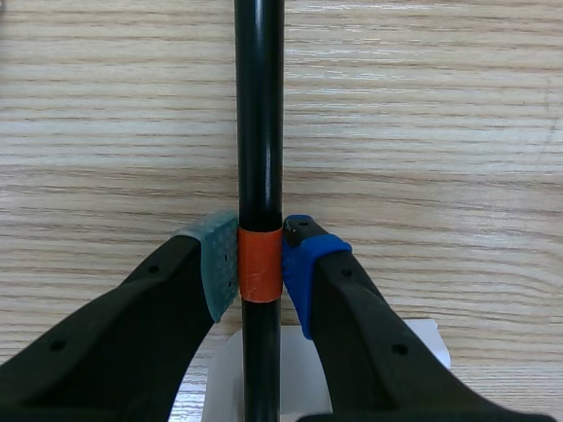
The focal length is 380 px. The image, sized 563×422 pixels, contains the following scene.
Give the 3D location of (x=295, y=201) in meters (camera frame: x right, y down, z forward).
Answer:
(0.005, -0.003, 0.125)

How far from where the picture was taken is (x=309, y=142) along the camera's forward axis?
0.117m

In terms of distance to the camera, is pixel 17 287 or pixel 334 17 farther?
pixel 17 287

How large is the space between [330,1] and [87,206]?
3.84 inches

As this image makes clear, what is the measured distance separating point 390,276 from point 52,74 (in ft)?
0.409

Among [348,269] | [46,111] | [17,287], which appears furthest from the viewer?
[17,287]

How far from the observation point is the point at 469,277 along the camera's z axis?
135mm

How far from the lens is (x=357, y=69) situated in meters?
0.109

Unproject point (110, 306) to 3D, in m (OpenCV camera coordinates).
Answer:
(-0.032, 0.018, 0.072)

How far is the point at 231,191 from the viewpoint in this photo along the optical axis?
0.124 m

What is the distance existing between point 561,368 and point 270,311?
13.3 centimetres

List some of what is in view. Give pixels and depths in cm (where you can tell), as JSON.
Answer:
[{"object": "wooden worktop", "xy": [447, 131], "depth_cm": 11.5}, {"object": "rod", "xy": [260, 102], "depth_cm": 9.3}, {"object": "orange band", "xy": [260, 264]}]

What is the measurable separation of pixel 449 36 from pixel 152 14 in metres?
0.082

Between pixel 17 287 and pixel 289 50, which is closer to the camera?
pixel 289 50

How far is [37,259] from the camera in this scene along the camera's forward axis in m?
0.135

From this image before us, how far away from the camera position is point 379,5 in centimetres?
10.2

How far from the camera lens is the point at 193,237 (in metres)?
0.098

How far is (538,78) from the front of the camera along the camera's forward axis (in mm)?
108
